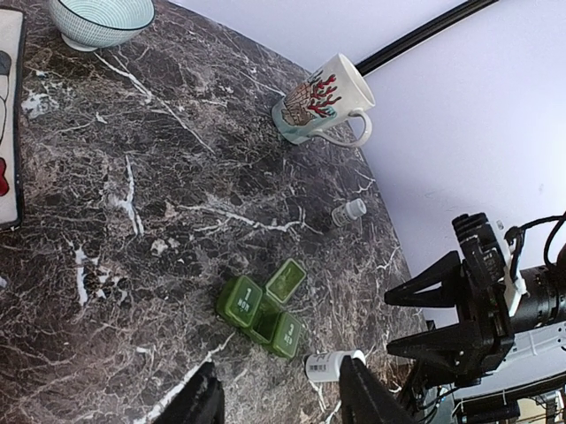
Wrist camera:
the lid @ (289, 276) length: 41 millimeters
distance between the small vial @ (348, 212) and the lid @ (289, 276): 204 millimeters
the small vial @ (348, 212) depth estimate: 450 millimeters
